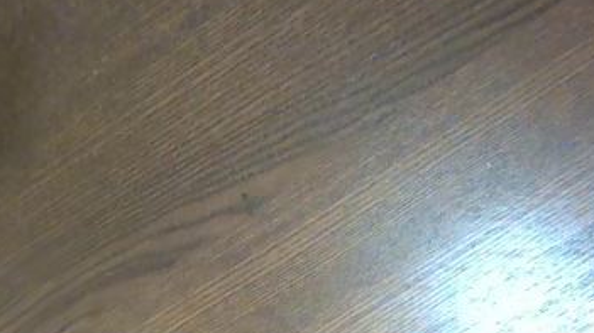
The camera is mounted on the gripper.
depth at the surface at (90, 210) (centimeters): 25.2
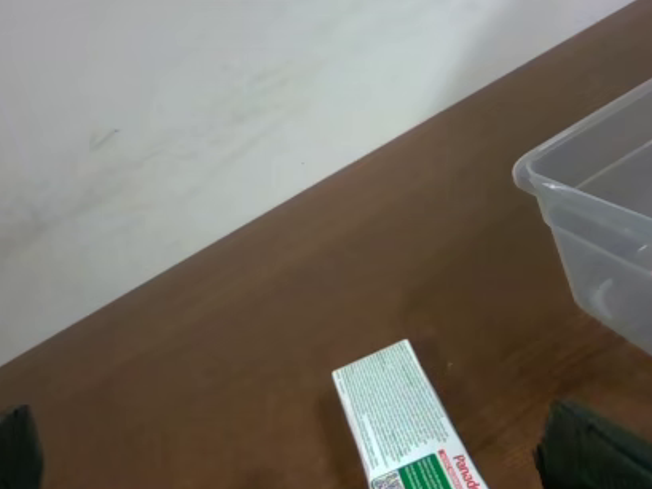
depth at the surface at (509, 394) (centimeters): 29.1
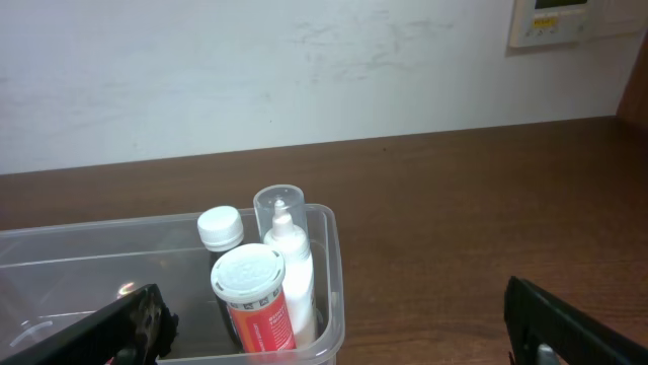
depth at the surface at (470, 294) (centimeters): 29.4
